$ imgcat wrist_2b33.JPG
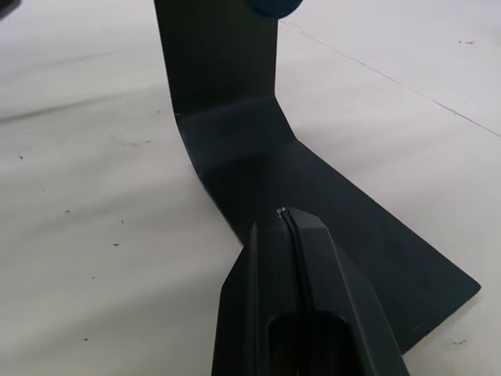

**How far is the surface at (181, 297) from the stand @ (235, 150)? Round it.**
About 8 centimeters.

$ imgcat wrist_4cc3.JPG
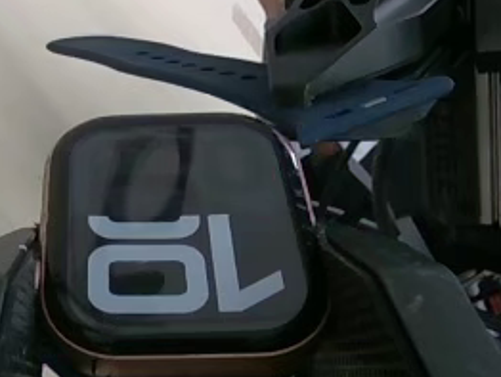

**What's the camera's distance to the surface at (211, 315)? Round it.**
About 8 centimeters.

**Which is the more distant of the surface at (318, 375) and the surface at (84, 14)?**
The surface at (84, 14).

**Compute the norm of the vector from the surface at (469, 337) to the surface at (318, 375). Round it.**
About 3 centimeters.

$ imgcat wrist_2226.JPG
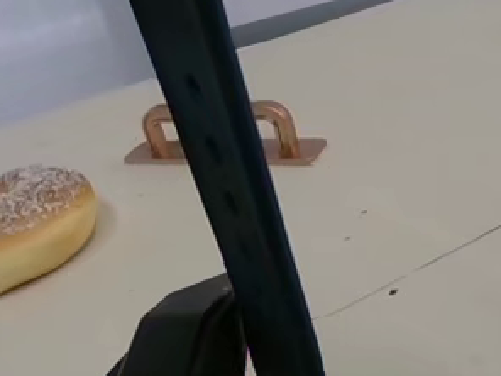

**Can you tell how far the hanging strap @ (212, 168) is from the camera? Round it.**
About 7 centimeters.

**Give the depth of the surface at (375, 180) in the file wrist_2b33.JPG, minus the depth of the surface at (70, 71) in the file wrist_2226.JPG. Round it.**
-65 centimeters.

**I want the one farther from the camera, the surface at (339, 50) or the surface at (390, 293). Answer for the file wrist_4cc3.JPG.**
The surface at (339, 50).

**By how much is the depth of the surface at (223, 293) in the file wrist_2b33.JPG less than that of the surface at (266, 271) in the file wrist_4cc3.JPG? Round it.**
2 centimeters.

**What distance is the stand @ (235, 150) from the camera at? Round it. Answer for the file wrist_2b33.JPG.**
About 15 centimeters.

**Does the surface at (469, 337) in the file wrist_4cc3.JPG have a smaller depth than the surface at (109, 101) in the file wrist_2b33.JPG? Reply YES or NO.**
YES.

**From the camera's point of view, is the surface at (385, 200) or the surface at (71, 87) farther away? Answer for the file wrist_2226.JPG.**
The surface at (71, 87).

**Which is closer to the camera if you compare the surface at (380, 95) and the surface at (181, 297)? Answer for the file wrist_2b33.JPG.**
The surface at (181, 297).

